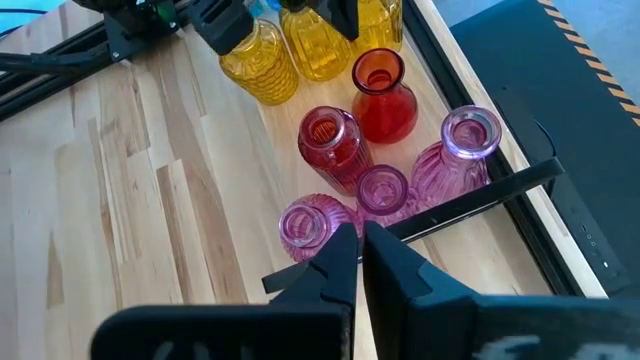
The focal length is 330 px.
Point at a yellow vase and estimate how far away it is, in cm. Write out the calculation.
Position in the image: (256, 65)
Opposite edges: (243, 88), (285, 46)
Apparent size = √((285 − 243)² + (88 − 46)²) = 59 px
Real size ≈ 6.2 cm
Distance = focal length × real size ÷ apparent size = 330 × 6.2 ÷ 59 = 34.7 cm
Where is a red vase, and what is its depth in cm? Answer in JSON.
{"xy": [385, 104], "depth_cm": 28.7}
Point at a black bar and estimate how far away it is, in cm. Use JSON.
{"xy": [476, 201], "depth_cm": 19.5}
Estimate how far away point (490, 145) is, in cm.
19.4
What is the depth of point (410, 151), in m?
0.350
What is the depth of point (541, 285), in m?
0.330
